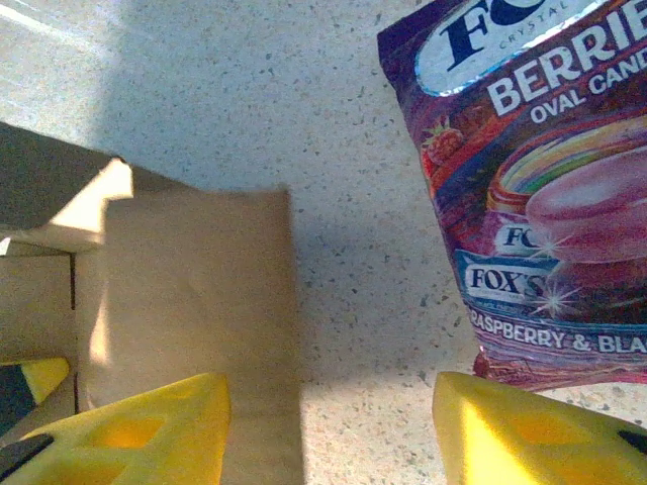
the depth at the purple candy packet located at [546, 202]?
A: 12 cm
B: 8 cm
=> A: 12 cm
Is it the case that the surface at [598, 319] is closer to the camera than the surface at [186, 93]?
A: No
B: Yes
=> B: Yes
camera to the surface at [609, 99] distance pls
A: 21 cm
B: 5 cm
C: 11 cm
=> C: 11 cm
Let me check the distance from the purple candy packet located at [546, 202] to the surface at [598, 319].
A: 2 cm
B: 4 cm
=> B: 4 cm
